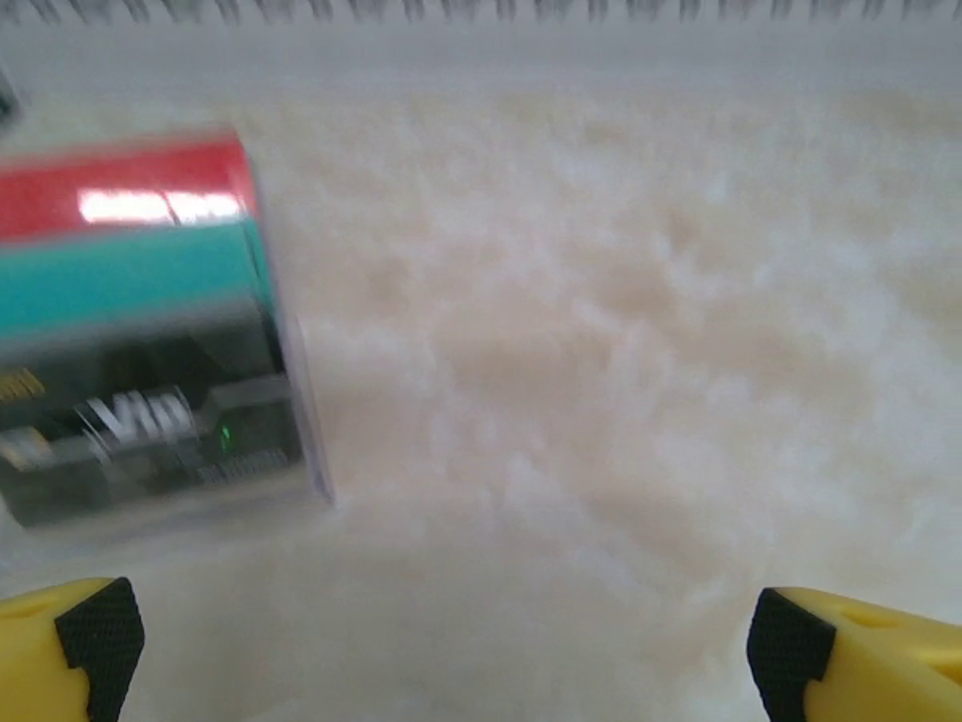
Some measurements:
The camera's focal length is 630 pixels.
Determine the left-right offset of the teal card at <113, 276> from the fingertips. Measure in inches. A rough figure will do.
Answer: left by 4 inches
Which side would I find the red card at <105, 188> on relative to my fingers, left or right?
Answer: left
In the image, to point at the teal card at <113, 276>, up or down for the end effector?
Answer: up
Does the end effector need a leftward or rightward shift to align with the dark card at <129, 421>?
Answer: left
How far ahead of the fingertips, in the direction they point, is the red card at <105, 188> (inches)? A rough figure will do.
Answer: 6 inches
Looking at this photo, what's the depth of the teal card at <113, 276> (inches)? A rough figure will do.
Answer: 8 inches
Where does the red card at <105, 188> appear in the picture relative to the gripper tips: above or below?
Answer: above
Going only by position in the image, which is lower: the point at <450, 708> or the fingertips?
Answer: the point at <450, 708>
